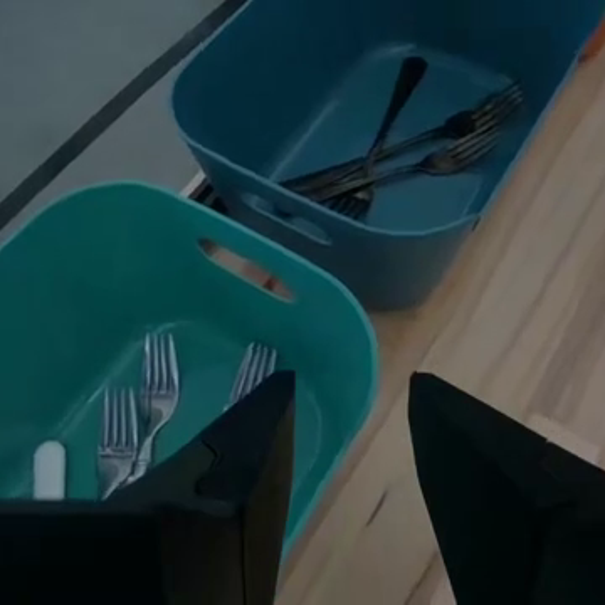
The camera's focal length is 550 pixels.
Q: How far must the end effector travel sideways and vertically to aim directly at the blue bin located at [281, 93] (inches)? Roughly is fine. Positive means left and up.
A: [1, 3]
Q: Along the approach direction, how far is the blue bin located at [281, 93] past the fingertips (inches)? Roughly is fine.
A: 13
